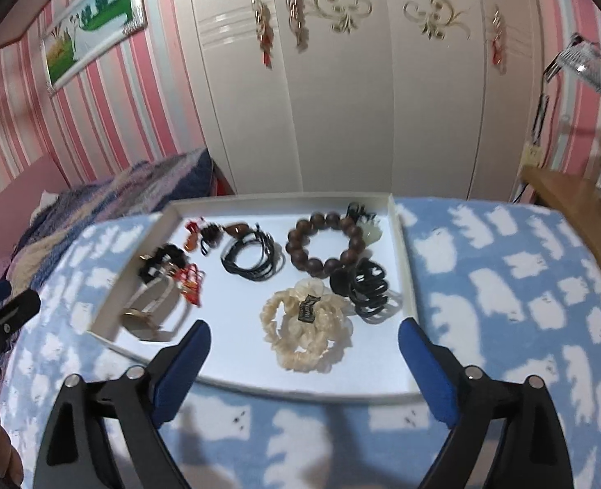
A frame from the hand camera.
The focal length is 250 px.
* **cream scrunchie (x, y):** (285,320)
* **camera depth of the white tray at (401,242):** 24.4 centimeters
